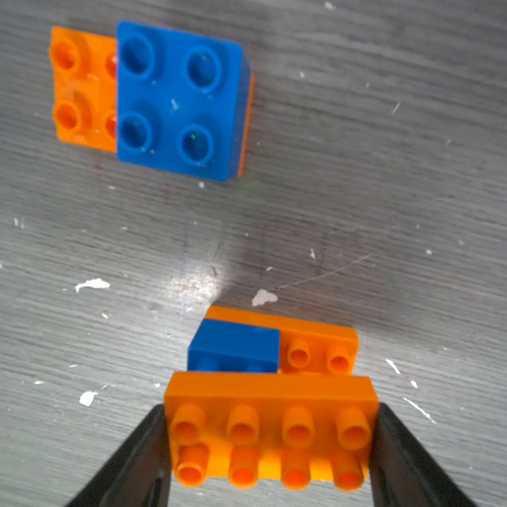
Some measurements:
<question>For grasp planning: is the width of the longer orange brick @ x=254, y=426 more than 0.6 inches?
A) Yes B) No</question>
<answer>A) Yes</answer>
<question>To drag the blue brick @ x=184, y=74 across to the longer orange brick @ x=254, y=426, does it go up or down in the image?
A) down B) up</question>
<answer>A) down</answer>
